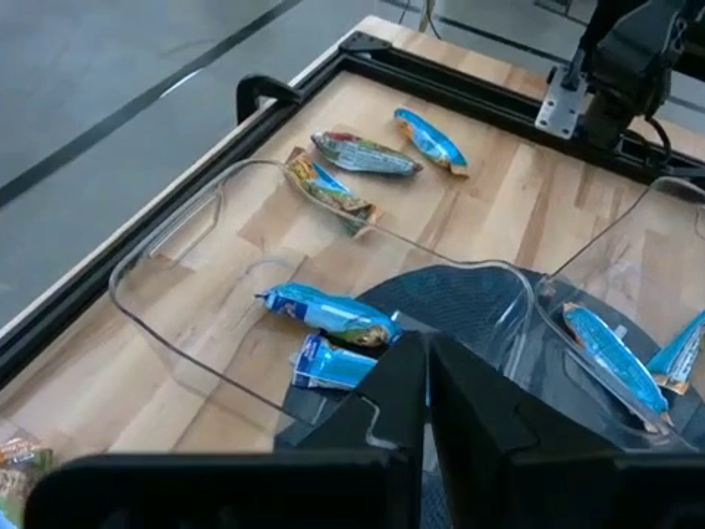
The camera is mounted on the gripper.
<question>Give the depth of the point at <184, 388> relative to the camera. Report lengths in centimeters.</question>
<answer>37 cm, roughly.</answer>
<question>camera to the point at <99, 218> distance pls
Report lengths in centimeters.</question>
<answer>I'd say 157 cm.</answer>
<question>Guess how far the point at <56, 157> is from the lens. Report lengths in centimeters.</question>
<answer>The point at <56, 157> sits about 172 cm away.</answer>
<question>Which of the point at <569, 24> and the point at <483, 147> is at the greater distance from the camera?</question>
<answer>the point at <569, 24></answer>
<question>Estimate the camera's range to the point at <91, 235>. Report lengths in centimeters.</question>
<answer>The point at <91, 235> sits about 152 cm away.</answer>
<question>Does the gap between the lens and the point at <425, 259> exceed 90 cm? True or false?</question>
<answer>false</answer>
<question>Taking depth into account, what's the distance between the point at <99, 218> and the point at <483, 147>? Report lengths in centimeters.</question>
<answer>About 137 cm apart.</answer>
